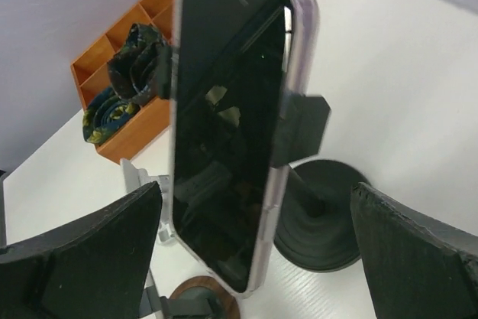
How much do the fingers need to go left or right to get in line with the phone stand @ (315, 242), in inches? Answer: Probably 2.2 in right.
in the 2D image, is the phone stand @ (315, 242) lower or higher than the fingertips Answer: In the 2D image, the phone stand @ (315, 242) appears lower than the fingertips.
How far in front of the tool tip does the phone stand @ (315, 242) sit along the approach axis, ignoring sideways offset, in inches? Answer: 1.9 in along the approach axis.
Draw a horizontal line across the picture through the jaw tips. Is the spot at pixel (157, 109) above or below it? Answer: In the picture, the spot at pixel (157, 109) is above the jaw tips.
